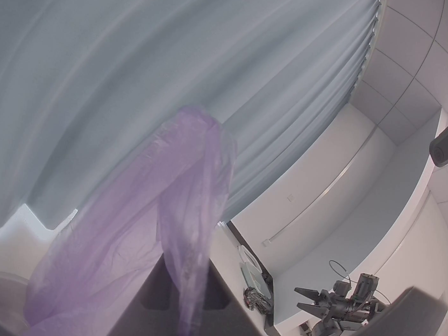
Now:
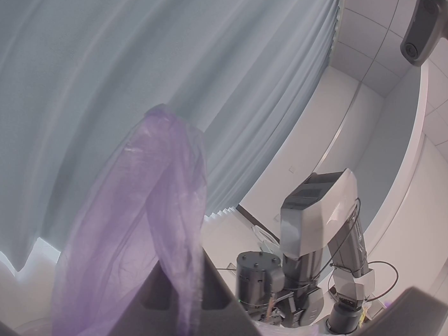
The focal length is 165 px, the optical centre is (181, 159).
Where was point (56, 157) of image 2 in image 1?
[57, 131]
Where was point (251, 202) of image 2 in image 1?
[242, 221]
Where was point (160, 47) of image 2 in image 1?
[176, 49]
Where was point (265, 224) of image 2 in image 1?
[251, 246]
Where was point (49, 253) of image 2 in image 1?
[30, 221]
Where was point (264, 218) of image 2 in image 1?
[252, 240]
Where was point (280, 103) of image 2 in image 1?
[291, 129]
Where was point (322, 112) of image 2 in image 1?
[332, 148]
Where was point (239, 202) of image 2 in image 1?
[231, 219]
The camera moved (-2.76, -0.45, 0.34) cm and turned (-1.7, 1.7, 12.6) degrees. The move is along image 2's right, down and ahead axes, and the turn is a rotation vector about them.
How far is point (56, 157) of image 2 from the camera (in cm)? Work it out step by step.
Match in image 1: (57, 131)
Lens distortion: too large to triangulate
Depth by eye ≈ 29.1 cm
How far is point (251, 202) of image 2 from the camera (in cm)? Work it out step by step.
Match in image 1: (242, 221)
Lens distortion: too large to triangulate
Depth by eye ≈ 212.8 cm
